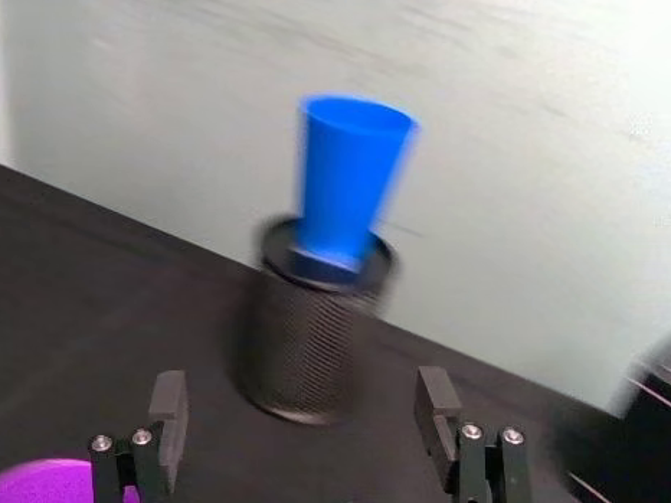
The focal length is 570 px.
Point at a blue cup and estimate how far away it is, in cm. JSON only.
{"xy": [357, 139], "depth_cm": 28.7}
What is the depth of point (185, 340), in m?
0.39
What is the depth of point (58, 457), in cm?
29.5
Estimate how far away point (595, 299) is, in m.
0.61
